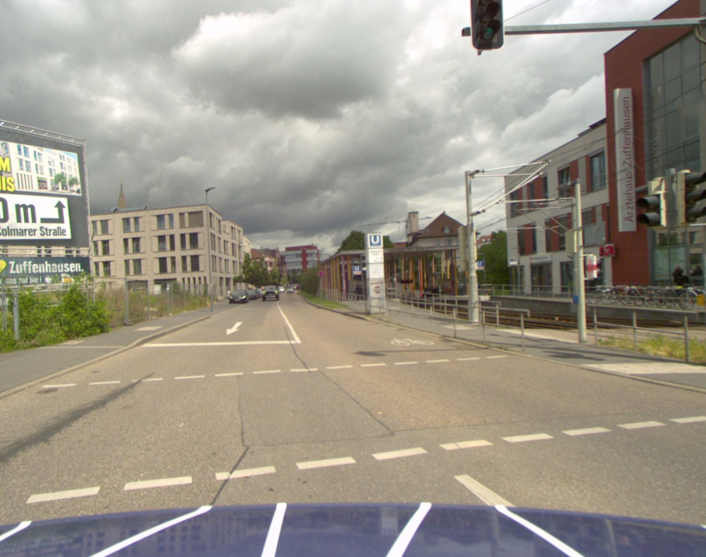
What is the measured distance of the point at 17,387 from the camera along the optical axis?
21.8 ft

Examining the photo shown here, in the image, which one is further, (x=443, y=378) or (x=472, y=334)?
(x=472, y=334)

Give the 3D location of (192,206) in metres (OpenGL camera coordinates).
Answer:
(-24.91, 11.07, -62.08)

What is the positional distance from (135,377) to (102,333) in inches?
289

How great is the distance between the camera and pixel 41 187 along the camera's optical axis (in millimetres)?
13806

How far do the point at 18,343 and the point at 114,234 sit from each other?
199 feet

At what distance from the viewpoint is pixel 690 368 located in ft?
28.7

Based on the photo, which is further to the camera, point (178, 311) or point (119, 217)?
point (119, 217)

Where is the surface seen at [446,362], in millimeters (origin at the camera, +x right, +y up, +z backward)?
(1877, -1825, -9630)

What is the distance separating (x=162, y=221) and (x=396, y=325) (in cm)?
5776

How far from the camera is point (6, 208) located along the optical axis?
12736mm

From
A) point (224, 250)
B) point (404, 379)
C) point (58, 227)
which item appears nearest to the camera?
point (404, 379)

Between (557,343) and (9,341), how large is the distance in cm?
1458

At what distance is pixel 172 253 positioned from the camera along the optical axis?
62.1 meters

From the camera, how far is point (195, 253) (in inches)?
2440

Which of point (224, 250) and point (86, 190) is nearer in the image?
point (86, 190)

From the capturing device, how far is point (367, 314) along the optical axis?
22513mm

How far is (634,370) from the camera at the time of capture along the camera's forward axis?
8.79 m

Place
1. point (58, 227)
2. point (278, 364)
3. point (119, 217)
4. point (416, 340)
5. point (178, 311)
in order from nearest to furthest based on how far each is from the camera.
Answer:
point (278, 364)
point (416, 340)
point (58, 227)
point (178, 311)
point (119, 217)

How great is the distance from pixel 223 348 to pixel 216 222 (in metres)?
59.4

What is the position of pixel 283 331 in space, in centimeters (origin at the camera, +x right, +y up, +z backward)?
(-281, -201, -1602)

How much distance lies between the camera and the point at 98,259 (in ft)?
205

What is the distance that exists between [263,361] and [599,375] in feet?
21.1
